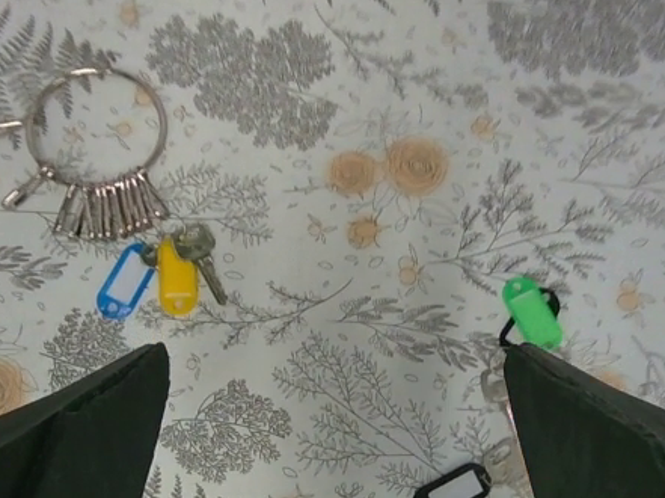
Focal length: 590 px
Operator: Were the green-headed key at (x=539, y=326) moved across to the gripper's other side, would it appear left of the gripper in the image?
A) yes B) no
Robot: A) yes
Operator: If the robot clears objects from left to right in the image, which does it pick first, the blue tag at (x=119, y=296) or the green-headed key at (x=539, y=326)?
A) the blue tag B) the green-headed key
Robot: A) the blue tag
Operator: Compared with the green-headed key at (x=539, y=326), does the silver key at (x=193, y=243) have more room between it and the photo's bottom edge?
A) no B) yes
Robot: B) yes
